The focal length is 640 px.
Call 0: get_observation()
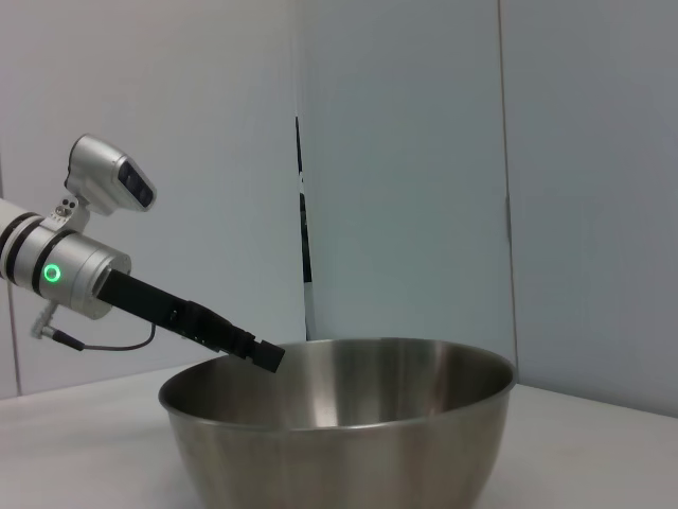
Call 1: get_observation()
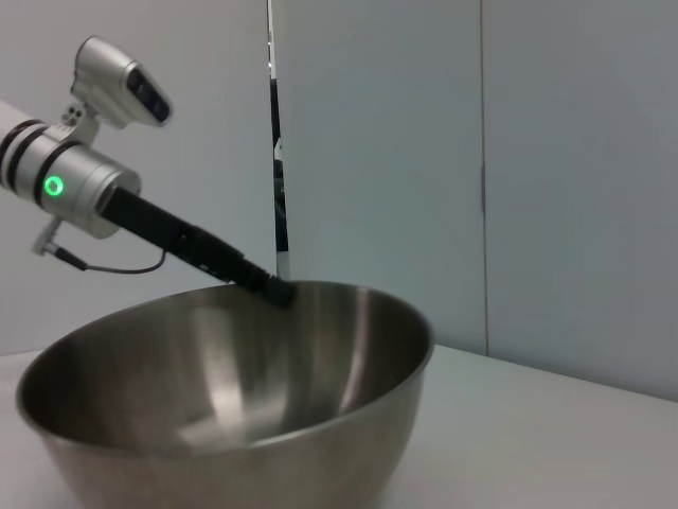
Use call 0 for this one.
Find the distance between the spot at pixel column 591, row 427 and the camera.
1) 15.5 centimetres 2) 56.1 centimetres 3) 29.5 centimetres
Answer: 2
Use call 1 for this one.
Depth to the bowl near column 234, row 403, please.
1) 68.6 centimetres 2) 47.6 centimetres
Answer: 2
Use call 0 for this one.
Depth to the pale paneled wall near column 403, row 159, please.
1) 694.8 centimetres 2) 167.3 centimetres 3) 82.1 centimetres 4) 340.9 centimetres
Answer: 3
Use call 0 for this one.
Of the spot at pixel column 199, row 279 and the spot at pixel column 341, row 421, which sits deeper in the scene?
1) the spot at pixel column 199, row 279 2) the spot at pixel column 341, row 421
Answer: 1
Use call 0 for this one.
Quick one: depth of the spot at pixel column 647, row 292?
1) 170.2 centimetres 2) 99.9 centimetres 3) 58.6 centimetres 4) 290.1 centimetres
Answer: 3
